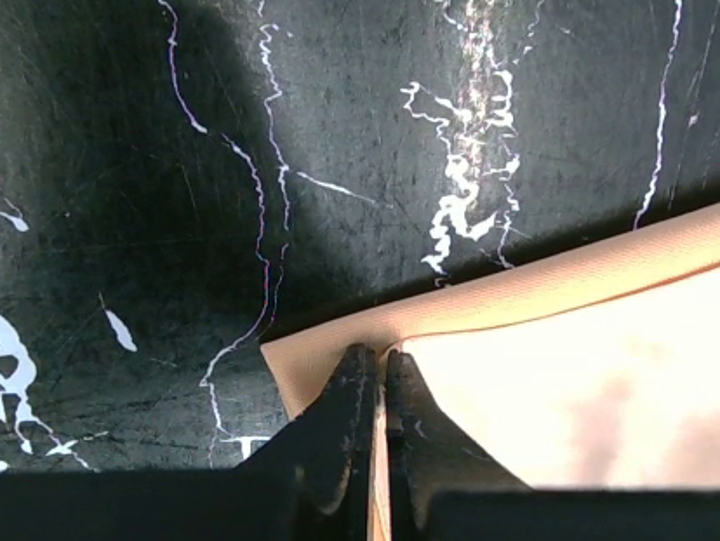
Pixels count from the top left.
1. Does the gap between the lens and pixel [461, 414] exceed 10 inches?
Nope.
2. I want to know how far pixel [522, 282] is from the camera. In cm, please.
About 15.4 centimeters.
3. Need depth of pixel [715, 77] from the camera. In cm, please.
About 15.3 centimeters.
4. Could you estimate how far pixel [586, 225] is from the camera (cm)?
About 15.9 centimeters.
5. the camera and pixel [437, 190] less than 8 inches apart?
Yep.
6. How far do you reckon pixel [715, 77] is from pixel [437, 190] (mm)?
About 73 millimeters.
